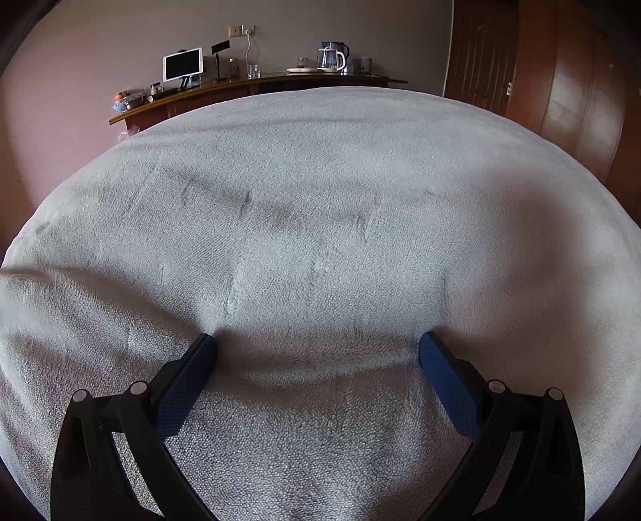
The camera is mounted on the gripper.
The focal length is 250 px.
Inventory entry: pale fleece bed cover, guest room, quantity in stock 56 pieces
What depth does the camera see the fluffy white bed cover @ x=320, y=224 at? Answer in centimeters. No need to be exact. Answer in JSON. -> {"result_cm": 14}
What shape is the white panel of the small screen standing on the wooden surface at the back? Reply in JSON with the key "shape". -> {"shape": "rectangular"}
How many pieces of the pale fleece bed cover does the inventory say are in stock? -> The inventory lists 56 pieces in stock.
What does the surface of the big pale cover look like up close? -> It looks soft and fuzzy, with wrinkles and creases running across it.
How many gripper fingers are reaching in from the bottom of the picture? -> Two fingers
